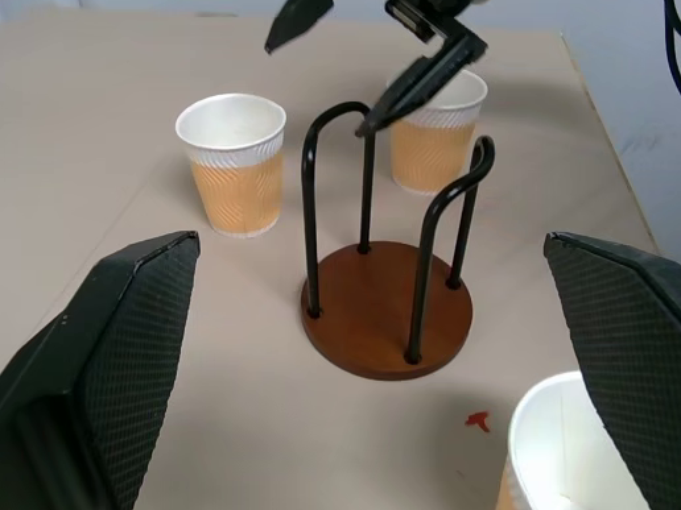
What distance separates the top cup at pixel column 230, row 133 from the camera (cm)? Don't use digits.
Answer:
Thirty-nine centimetres.
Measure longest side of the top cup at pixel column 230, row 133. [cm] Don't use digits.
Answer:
Ten centimetres.
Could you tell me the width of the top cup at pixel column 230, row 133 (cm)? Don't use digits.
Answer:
Six centimetres.
